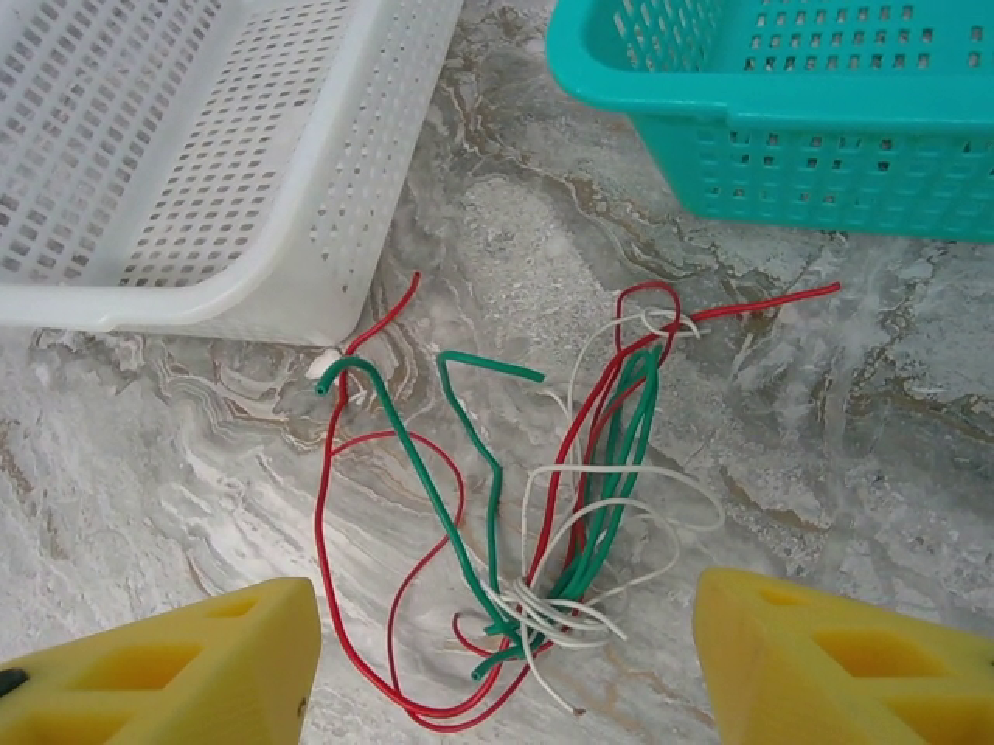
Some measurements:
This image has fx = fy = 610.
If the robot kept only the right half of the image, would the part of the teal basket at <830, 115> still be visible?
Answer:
yes
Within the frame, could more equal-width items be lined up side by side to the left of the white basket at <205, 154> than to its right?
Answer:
no
